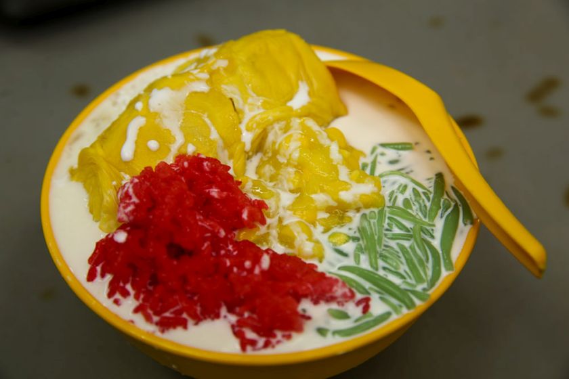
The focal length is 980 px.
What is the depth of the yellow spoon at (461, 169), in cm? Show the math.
Opposite edges: (341, 60), (546, 268)
Physical span across the line of sight ≈ 10.7 cm
Span in pixels = sqrt((546 - 341)^2 + (268 - 60)^2) = 292 px
Depth = focal length * physical span / span in pixels = 980 * 10.7 / 292 = 35.9 cm
